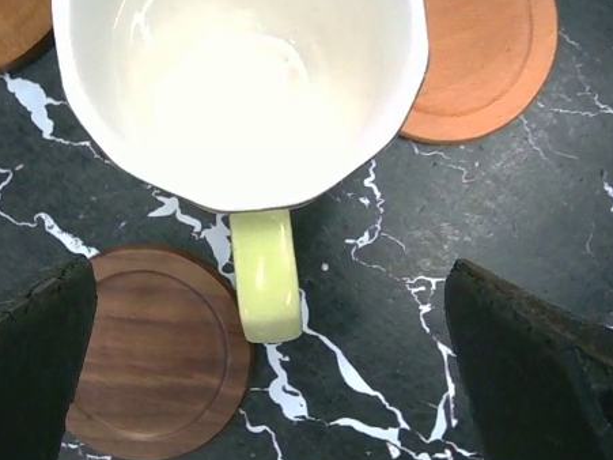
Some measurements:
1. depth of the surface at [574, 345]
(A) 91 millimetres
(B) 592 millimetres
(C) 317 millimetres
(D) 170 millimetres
A
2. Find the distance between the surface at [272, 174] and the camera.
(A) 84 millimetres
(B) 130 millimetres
B
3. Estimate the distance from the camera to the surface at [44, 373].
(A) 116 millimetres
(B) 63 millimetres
A
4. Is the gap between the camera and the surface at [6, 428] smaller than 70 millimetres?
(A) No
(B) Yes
A
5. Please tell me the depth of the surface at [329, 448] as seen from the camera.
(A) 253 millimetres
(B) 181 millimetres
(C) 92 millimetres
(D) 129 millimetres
A
